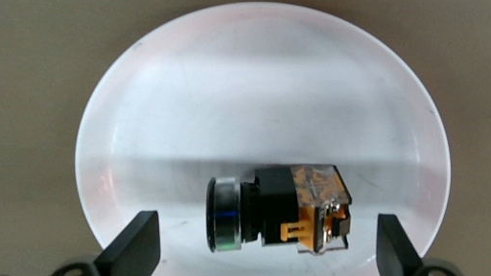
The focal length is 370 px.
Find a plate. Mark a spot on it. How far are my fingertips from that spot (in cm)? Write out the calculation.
Where the fingertips would meet: pixel (271, 222), depth ~ 16.4 cm
Plate: pixel (234, 88), depth ~ 18.8 cm
Ahead = object depth - fingertip depth = 18.8 - 16.4 = 2.4 cm
Right of the fingertips ~ -2.0 cm
Down from the fingertips ~ -5.9 cm
Total distance = sqrt(ahead**2 + right**2 + down**2) = sqrt(2.4**2 + (-2.0)**2 + (-5.9)**2) = 6.7 cm
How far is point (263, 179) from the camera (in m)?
0.18
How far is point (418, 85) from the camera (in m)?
0.17
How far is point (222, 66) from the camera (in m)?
0.18
